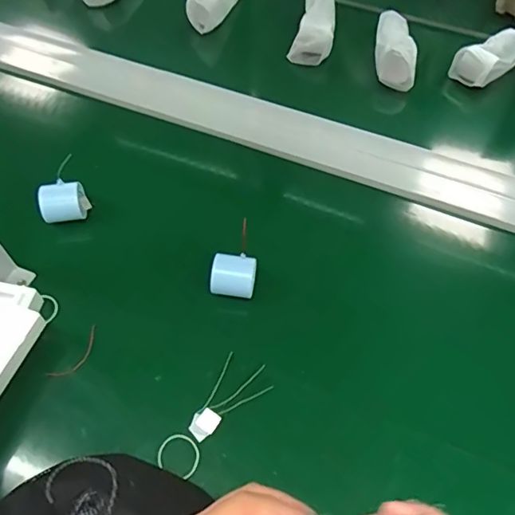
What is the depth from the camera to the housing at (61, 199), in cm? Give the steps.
Opposite edges: (38, 205), (91, 205)
Real size across the line of sight: about 7.6 cm
Size in the image = 91 - 38 = 53 px
Focal length: about 500 px
Distance = focal length * real size / size in the image = 500 * 7.6 / 53 = 71.7 cm
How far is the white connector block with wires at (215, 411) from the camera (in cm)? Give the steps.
Opposite edges: (189, 424), (265, 367)
Real size across the line of sight: about 11.0 cm
Size in the image = sqrt((265 - 189)^2 + (424 - 367)^2) = 95 px
Distance = focal length * real size / size in the image = 500 * 11.0 / 95 = 57.9 cm
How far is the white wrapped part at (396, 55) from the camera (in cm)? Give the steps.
Opposite edges: (399, 14), (392, 89)
Real size across the line of sight: about 14.3 cm
Size in the image = sqrt((399 - 392)^2 + (89 - 14)^2) = 75 px
Distance = focal length * real size / size in the image = 500 * 14.3 / 75 = 95.3 cm
